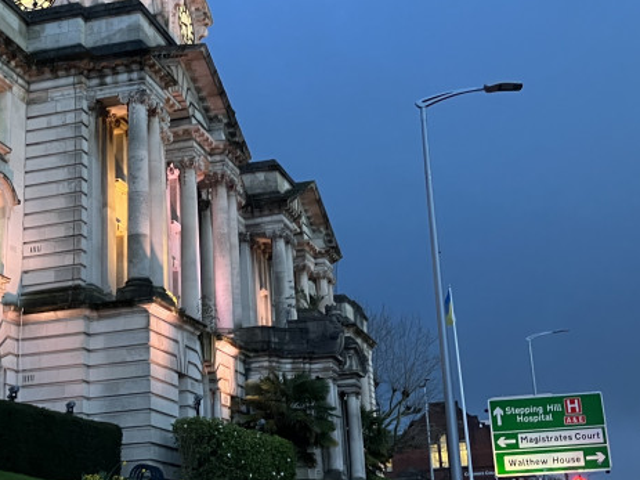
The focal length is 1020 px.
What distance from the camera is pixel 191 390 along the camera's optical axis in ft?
119

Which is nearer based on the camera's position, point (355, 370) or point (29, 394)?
point (29, 394)

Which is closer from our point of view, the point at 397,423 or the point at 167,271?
the point at 167,271

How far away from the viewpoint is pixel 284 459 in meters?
35.1

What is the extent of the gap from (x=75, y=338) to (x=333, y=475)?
1787 cm

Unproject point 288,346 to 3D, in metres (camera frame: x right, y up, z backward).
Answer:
(-1.48, -4.78, -46.60)

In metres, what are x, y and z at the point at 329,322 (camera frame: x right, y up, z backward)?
(0.42, -4.00, -50.16)

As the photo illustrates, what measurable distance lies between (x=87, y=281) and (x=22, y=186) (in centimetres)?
424

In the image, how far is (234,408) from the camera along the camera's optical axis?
4263cm

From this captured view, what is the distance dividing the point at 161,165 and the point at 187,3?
1598 centimetres

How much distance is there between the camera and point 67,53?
35543 mm

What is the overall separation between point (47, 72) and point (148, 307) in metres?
9.66

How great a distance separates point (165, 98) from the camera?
37621 mm

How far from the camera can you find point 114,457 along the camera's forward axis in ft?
101

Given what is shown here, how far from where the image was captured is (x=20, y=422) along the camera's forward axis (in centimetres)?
2554

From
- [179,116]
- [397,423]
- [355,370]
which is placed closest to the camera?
[179,116]

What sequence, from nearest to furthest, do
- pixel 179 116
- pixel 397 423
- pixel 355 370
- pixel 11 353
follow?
1. pixel 11 353
2. pixel 179 116
3. pixel 355 370
4. pixel 397 423

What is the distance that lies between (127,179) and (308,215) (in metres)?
28.0

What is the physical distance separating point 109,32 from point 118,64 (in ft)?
5.51

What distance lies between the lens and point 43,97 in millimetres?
35821

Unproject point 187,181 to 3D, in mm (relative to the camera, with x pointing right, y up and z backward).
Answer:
(-5367, 2347, -40949)

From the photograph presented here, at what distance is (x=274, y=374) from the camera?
43.3 metres
